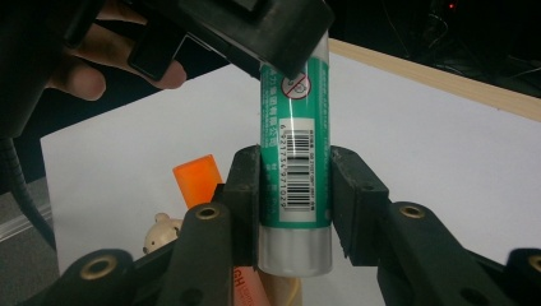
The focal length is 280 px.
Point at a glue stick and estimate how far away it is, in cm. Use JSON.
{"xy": [295, 255], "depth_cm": 8.5}
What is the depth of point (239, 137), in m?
0.36
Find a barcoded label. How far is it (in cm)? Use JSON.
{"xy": [297, 145], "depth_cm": 8.7}
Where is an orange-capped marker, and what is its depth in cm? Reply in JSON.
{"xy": [195, 174], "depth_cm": 14.7}
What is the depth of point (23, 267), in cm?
110.2
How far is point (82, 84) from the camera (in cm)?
13.0
